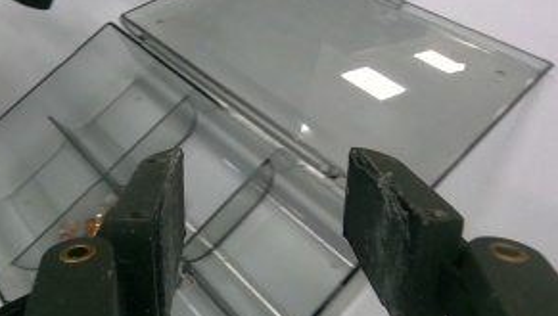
the lid at column 346, row 54 observed depth:
23.8 cm.
depth difference (the box at column 20, row 169 farther than the spot at column 31, row 4):
5.5 cm.
farther object (the spot at column 133, row 209 | the spot at column 455, row 4):
The spot at column 455, row 4.
the spot at column 334, row 110 range from camera:
22.3 cm.
